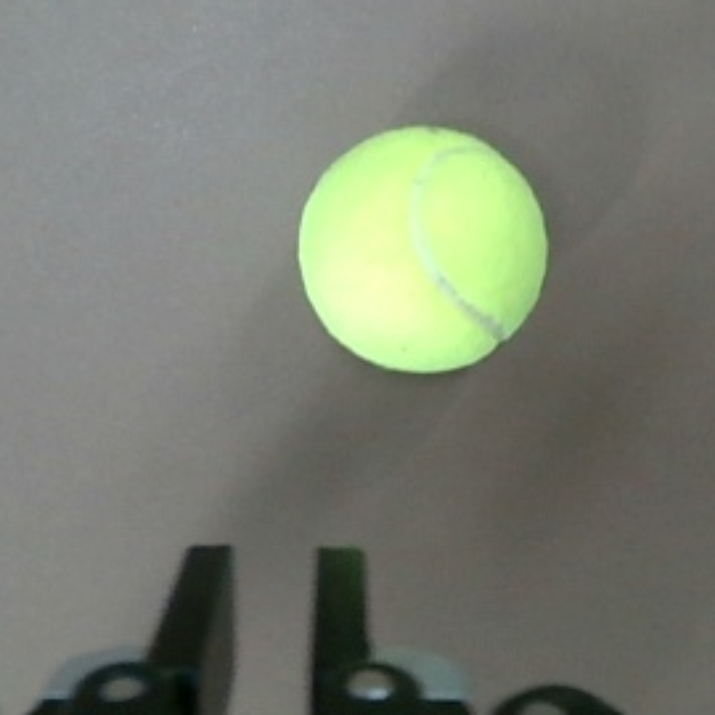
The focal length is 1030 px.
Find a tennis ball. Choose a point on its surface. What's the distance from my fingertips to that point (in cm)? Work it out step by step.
Where the fingertips would meet: at (272, 606), depth ≈ 16.4 cm
Tennis ball: at (419, 226), depth ≈ 25.2 cm
Ahead = object depth − fingertip depth = 25.2 − 16.4 = 8.8 cm
Right of the fingertips ≈ 3.1 cm
Down from the fingertips ≈ -6.0 cm
Distance = √(ahead² + right² + down²) = √(8.8² + 3.1² + (-6.0)²) = 11.1 cm
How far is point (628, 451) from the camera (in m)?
0.311
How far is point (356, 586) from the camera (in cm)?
15.0
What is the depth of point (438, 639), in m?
0.316
